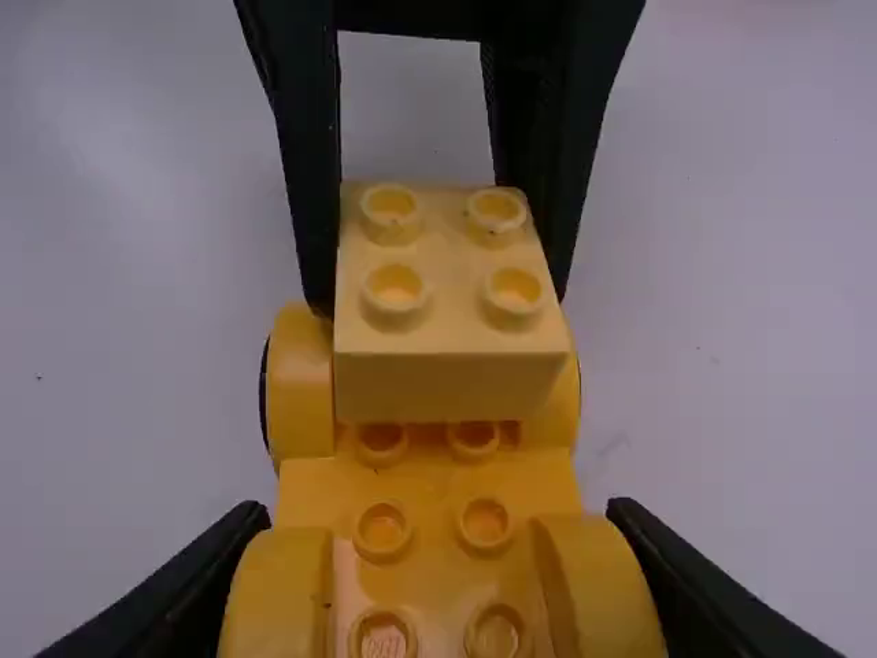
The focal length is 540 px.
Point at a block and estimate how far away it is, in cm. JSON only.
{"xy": [452, 332], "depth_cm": 7.5}
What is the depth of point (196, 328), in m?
0.14
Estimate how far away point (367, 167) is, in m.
0.19
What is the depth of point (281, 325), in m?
0.09
